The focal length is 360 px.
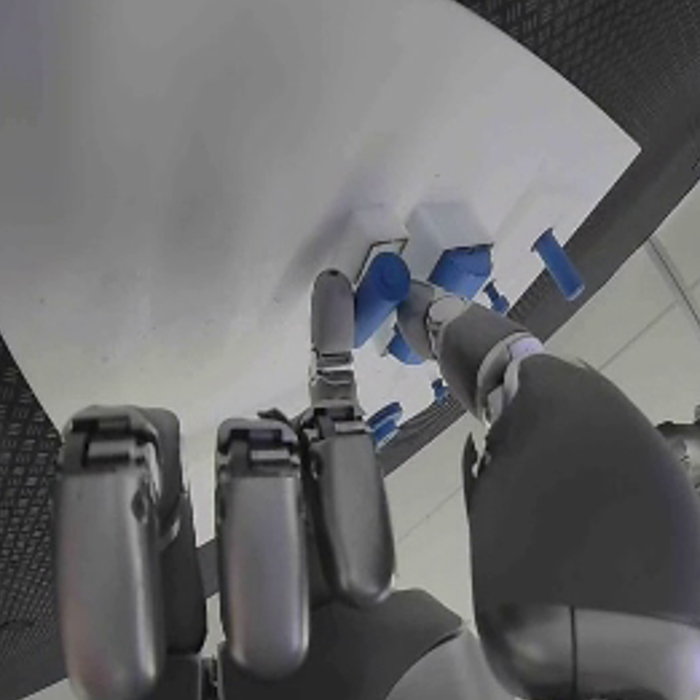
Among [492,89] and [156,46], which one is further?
[492,89]

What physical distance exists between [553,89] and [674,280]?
1335mm

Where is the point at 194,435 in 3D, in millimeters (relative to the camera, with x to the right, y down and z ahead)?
(-80, 34, 175)

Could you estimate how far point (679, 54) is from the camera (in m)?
0.150

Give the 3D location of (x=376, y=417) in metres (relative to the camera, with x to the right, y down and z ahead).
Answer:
(0.027, 0.053, 0.354)

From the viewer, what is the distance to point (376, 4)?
7.5 cm

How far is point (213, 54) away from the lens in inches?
2.63

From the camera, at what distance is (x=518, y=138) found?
144 millimetres

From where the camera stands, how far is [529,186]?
181 mm

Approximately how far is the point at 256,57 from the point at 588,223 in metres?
0.371

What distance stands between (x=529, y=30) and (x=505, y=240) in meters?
0.120

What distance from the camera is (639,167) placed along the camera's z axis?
282 millimetres

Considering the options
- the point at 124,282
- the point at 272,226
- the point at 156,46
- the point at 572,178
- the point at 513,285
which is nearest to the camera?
the point at 156,46

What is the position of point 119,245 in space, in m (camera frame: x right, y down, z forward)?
(-0.061, -0.023, 0.085)

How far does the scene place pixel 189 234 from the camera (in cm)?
9.7

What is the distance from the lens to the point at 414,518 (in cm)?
151.9

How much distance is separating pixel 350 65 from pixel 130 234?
6.7 cm

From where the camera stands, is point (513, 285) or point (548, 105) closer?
point (548, 105)

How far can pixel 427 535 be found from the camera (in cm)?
150.6

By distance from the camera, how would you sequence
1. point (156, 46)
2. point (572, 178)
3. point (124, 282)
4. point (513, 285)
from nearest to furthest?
1. point (156, 46)
2. point (124, 282)
3. point (572, 178)
4. point (513, 285)

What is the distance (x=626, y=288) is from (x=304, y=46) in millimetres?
1472

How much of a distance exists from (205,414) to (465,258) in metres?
0.133
